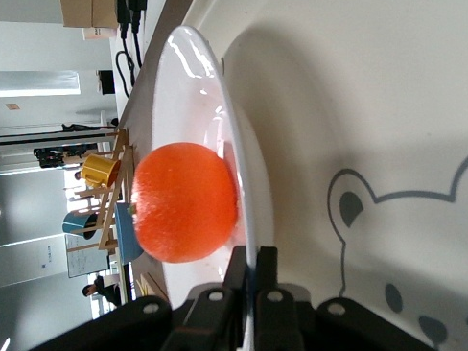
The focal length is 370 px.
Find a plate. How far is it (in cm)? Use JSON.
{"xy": [194, 109], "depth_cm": 25.9}
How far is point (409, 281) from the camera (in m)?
0.136
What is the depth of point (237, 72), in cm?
26.3
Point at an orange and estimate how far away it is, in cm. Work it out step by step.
Position in the image: (185, 199)
Endpoints: (184, 143), (184, 261)
Apparent size = 261 - 143 = 118 px
Real size ≈ 6.9 cm
Distance from the camera = focal length × real size / apparent size = 370 × 6.9 / 118 = 21.6 cm
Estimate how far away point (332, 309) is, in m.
0.110
